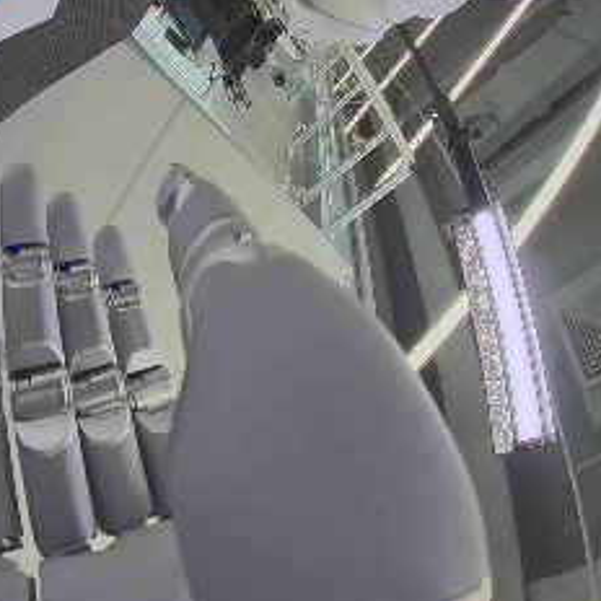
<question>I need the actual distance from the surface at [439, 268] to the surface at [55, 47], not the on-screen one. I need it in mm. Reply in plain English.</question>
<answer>Straight-line distance, the surface at [439, 268] to the surface at [55, 47]: 3050 millimeters.</answer>
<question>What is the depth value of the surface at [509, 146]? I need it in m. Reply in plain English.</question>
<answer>From where the picture was taken, the surface at [509, 146] is about 3.267 meters away.</answer>
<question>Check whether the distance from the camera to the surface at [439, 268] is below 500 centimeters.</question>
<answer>Yes.</answer>
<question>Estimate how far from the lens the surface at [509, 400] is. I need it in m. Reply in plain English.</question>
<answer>The camera sees the surface at [509, 400] at a depth of 0.577 meters.</answer>
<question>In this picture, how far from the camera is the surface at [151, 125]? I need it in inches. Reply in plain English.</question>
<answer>The surface at [151, 125] sits 47.0 inches from the camera.</answer>
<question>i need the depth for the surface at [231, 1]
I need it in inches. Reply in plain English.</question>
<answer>The camera is separated from the surface at [231, 1] by 67.8 inches.</answer>
